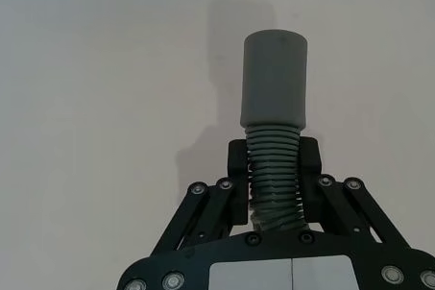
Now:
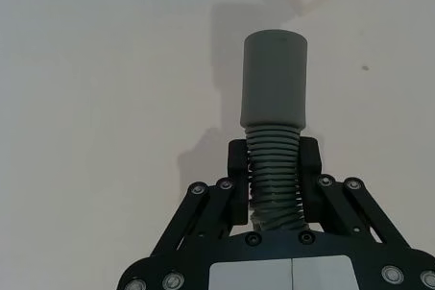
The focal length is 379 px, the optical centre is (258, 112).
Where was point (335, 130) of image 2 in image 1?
hidden
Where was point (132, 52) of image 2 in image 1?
[27, 89]
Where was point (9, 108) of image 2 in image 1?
out of view
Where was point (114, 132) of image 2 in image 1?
[20, 181]
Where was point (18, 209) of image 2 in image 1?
out of view
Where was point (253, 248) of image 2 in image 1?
on the gripper
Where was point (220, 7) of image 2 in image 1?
[117, 17]
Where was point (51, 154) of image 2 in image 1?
out of view
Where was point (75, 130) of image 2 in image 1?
out of view
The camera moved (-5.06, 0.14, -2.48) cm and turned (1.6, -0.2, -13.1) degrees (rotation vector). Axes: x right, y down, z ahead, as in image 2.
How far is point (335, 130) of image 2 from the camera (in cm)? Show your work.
Match in image 1: hidden, so can't triangulate
Depth by eye ≈ 27.3 cm
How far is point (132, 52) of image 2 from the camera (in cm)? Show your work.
Match in image 1: (27, 89)
Lens distortion: small
Without the rotation = (27, 89) rotated by (-1.6, 0.2, 13.1) degrees = (39, 48)
Disparity in x = 39 - 132 = -93 px
Pixels from centre = 39 - 258 = -219 px
Depth = (focal length * move right - pixels from centre * move ahead) / disparity = (379 * (-5.06) - (-219) * (-2.48)) / (-93) = (-1917.74 - 543.12) / (-93) = -2460.86 / (-93) = 26.5 cm
